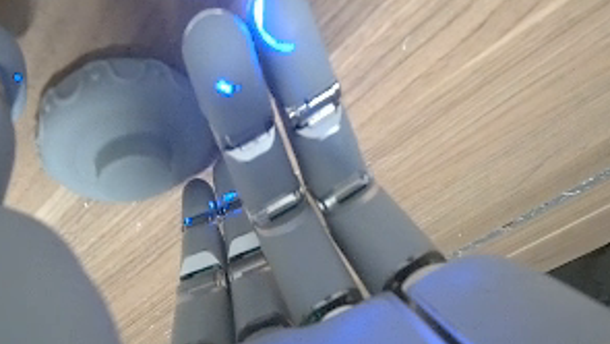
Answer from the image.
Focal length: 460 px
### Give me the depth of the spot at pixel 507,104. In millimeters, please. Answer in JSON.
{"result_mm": 257}

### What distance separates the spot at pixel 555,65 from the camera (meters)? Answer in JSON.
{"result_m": 0.242}

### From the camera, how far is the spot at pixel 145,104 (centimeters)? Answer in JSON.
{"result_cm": 14.3}

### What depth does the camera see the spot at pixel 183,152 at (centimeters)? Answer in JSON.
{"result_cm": 15.9}

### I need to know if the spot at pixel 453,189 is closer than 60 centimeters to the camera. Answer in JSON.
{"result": true}

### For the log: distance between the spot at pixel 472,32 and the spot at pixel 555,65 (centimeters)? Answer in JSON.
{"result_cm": 6.6}

